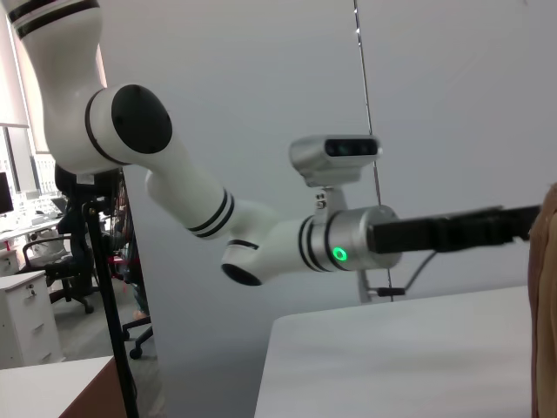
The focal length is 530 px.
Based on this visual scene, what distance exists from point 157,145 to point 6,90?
4.233 meters

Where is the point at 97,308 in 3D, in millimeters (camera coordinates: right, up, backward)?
(-1271, -668, -3601)

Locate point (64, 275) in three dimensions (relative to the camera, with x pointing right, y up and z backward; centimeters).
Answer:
(-140.8, -42.0, -340.9)

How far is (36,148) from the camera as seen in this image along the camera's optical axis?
4.187 m

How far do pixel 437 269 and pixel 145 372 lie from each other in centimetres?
217.9

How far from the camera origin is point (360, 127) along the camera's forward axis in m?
0.801

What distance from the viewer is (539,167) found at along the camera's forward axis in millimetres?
797

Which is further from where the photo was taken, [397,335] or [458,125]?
[458,125]

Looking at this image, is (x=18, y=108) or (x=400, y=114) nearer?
(x=400, y=114)

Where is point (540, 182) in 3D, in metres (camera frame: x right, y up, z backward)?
(0.385, 0.042, -0.800)

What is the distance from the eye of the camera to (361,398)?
53.3 centimetres

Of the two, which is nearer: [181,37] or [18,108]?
[181,37]

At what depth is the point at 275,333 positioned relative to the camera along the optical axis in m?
0.747

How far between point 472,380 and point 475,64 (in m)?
0.467

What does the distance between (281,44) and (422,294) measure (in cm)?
44.3

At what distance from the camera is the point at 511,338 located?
631 millimetres

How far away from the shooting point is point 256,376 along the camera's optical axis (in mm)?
870

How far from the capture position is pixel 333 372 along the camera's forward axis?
1.978ft

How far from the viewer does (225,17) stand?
0.789 meters

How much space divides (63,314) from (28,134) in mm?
1464

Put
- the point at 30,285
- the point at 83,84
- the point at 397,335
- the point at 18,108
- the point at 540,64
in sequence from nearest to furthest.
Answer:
the point at 83,84
the point at 397,335
the point at 540,64
the point at 30,285
the point at 18,108

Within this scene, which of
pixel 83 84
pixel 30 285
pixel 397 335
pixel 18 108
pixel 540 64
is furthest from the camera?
pixel 18 108

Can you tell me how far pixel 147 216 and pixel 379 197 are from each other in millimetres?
368
